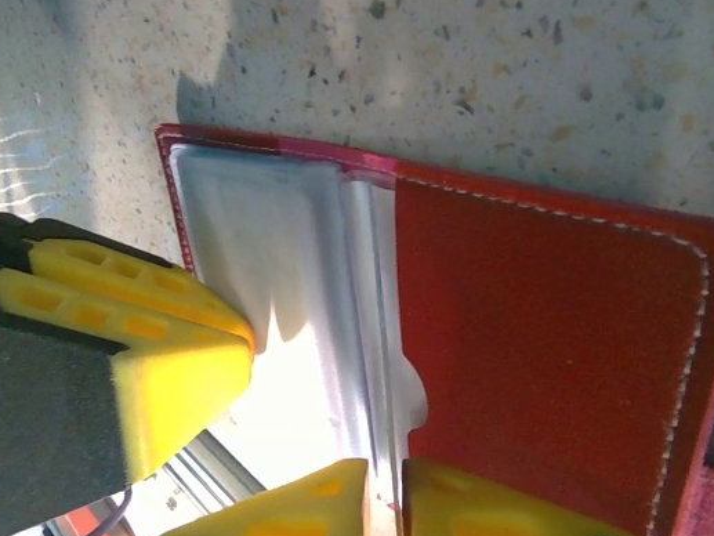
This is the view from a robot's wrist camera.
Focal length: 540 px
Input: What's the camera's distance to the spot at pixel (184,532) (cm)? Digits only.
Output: 6.6
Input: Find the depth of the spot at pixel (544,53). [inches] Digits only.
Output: 3.1
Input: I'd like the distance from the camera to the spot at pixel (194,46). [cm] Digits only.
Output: 14.6
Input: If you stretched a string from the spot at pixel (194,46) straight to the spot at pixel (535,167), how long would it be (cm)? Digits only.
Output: 10.3
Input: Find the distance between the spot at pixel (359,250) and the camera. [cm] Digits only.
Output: 11.8
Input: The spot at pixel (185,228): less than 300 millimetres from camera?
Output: Yes
